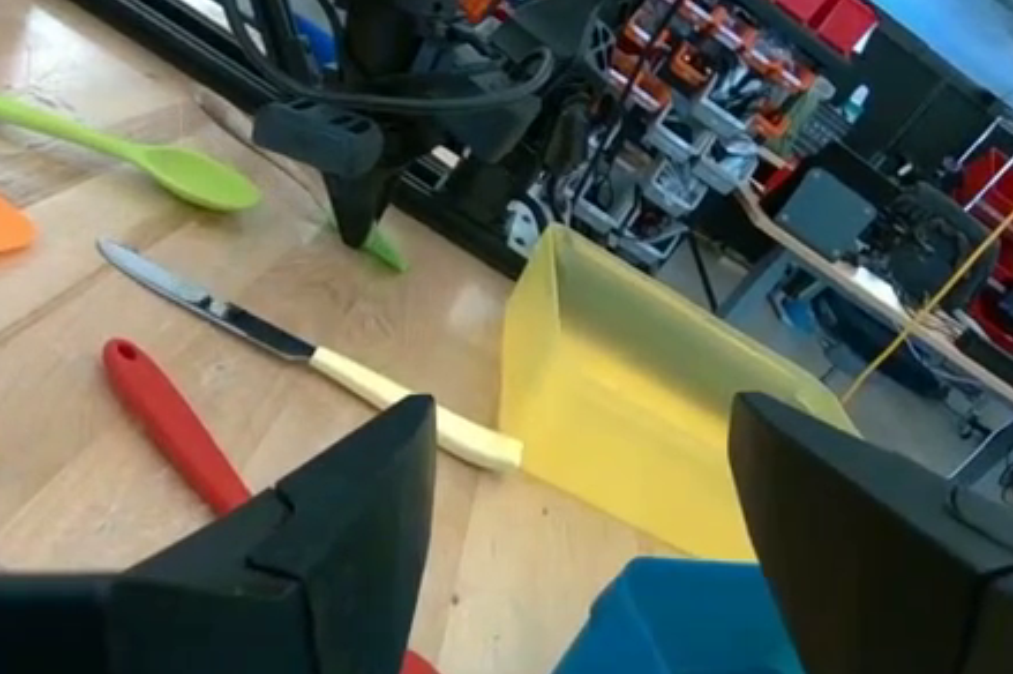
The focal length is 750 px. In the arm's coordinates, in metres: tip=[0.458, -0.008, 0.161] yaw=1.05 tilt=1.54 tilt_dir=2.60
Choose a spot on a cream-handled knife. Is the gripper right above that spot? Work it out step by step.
Cream-handled knife: at (471, 442)
Going straight down, the gripper lands: below the picture
Offset right in the picture: about 0.051 m
Offset up in the picture: about 0.204 m
Picture right, in the arm's axes = (cos(yaw), sin(yaw)) = (cos(1.05), sin(1.05)) = (0.498, 0.867)
Picture up, in the arm's axes = (-sin(yaw), cos(yaw)) = (-0.867, 0.498)
Move = offset right * picture right + offset up * picture up = 0.051 * (0.498, 0.867) + 0.204 * (-0.867, 0.498) = (-0.151, 0.146) m
New position = tip + move = (0.458, -0.008) + (-0.151, 0.146) = (0.307, 0.138) m
Distance to move = sqrt((-0.151)^2 + 0.146^2) = 0.210 m
Lined up (within 0.02 m)? 0.210 >= 0.02, so no
